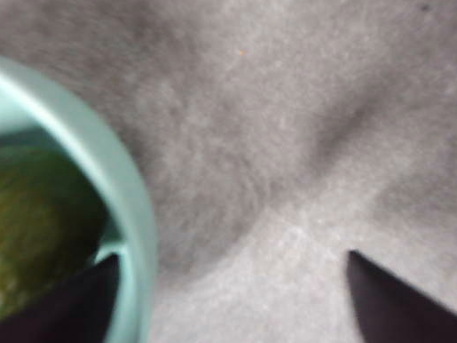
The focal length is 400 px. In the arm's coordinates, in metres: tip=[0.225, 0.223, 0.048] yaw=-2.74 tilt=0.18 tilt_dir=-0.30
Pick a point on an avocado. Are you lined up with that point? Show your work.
Avocado: pixel (25, 218)
Going straight down, the gripper lands at: (244, 230)
Error right in the image ≈ -0.053 m
Error up in the image ≈ 0.019 m
Image right, in the arm's axes = (cos(yaw), sin(yaw)) = (cos(-2.74), sin(-2.74)) = (-0.920, -0.391)
Image up, in the arm's axes = (-sin(yaw), cos(yaw)) = (0.391, -0.920)
Move = error right · image right + error up · image up = -0.053 · (-0.920, -0.391) + 0.019 · (0.391, -0.920) = (0.056, 0.003) m
Target = tip + move = (0.225, 0.223) + (0.056, 0.003) = (0.281, 0.226) m
Distance to move = √(0.056² + 0.003²) = 0.056 m
Lined up (within 0.02 m)? 0.056 ≥ 0.02, so no
